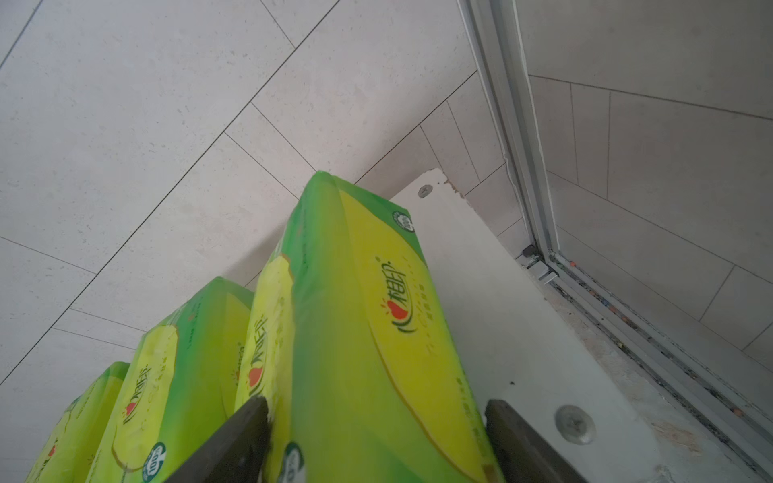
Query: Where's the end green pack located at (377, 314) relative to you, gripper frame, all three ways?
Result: right 0.0 cm; up 3.1 cm; forward 1.0 cm
